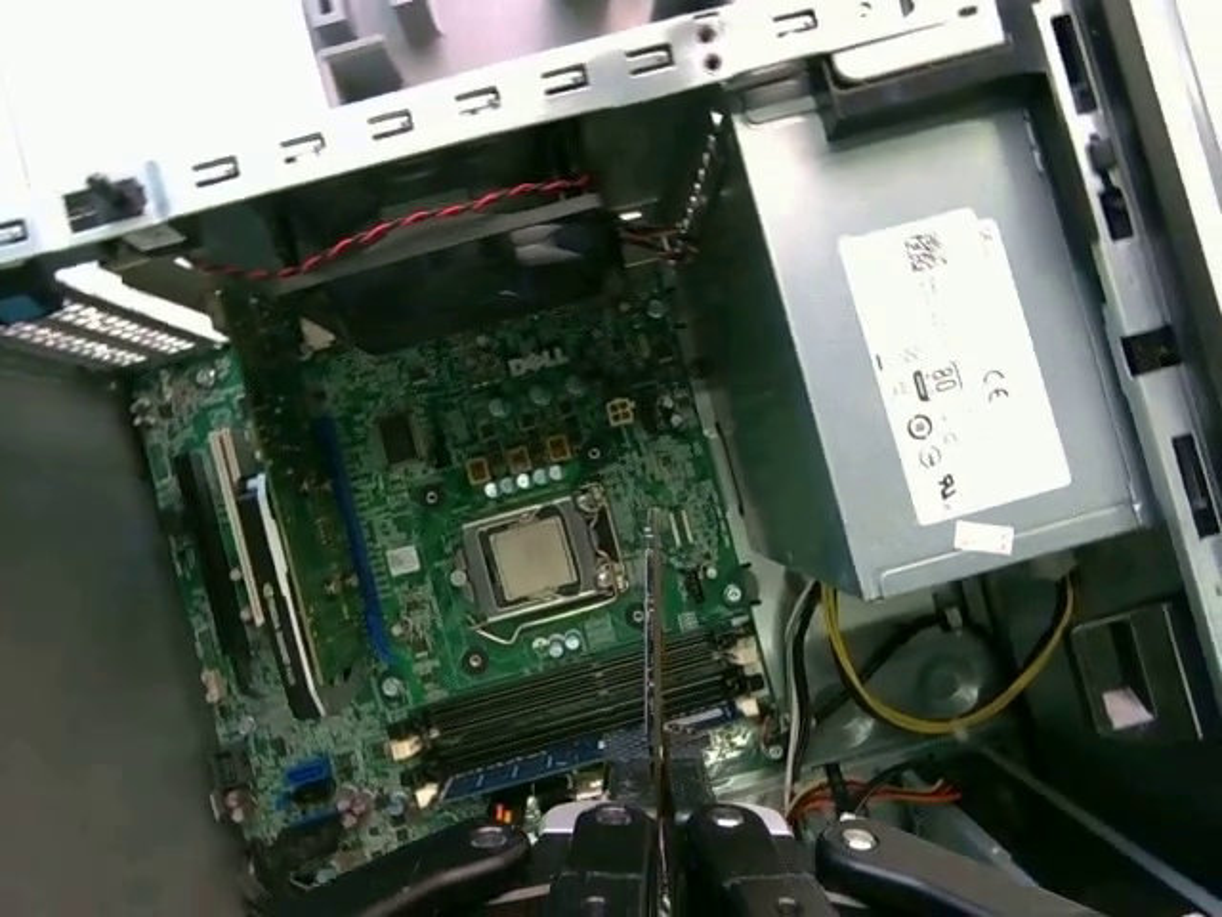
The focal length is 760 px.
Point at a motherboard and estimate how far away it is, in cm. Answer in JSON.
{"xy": [405, 530], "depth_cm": 33.6}
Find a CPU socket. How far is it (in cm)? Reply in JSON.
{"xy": [545, 558], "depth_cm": 33.1}
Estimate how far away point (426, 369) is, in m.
0.339
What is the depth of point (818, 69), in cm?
19.3
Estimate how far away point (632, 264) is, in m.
0.314
